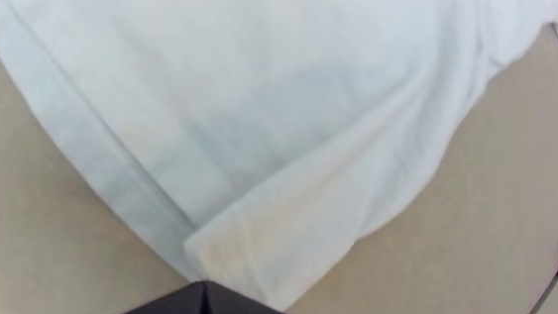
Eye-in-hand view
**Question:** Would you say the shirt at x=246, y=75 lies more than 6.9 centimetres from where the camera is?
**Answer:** Yes.

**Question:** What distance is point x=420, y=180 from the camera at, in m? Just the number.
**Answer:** 0.168

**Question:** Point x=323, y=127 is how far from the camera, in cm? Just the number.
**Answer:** 14.8

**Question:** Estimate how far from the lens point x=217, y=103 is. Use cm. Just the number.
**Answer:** 13.3

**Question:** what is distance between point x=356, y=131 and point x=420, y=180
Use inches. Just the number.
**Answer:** 1.9

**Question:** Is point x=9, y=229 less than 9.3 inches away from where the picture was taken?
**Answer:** Yes.

